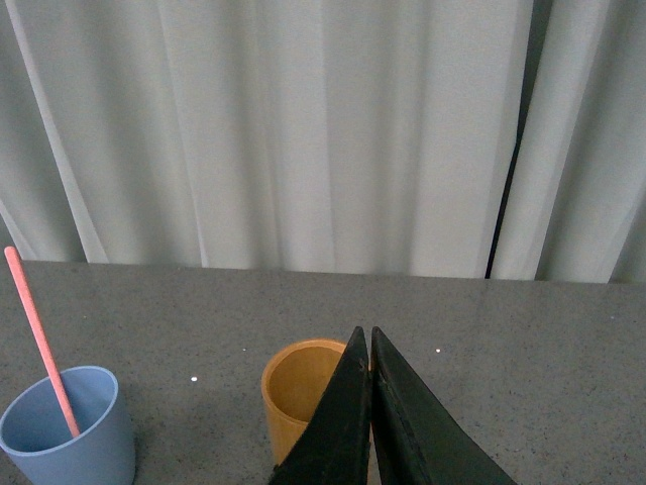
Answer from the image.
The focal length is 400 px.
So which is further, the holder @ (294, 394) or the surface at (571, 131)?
the surface at (571, 131)
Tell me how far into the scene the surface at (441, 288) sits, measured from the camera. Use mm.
approx. 599mm
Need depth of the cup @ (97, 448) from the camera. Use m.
approx. 0.28m
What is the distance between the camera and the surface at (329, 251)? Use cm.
approx. 62cm
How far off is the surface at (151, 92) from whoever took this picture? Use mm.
approx. 557mm
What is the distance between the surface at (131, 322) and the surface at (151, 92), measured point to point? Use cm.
approx. 32cm
